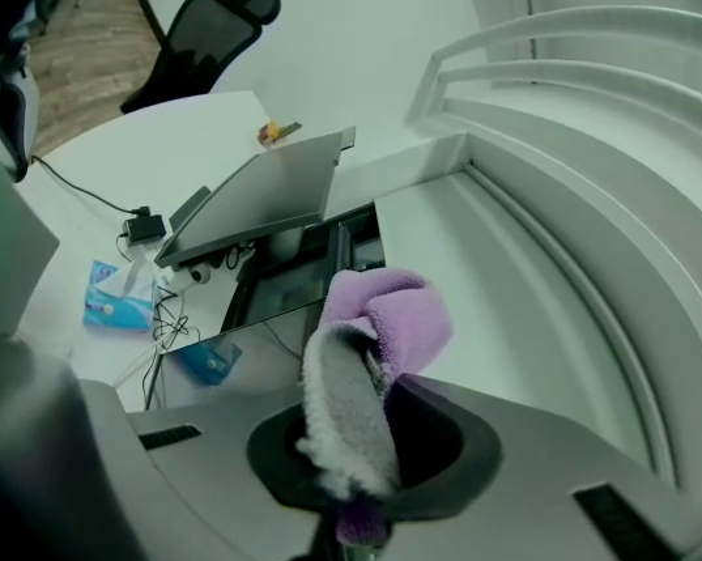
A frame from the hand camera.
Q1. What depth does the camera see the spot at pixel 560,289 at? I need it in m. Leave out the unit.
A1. 0.421

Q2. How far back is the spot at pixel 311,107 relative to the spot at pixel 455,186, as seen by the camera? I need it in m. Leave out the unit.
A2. 0.444

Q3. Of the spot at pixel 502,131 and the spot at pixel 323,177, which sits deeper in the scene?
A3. spot at pixel 502,131

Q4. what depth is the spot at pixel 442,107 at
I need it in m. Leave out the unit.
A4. 1.381

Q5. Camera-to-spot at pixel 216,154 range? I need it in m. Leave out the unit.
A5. 0.626

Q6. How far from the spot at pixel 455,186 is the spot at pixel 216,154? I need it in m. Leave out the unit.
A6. 1.150

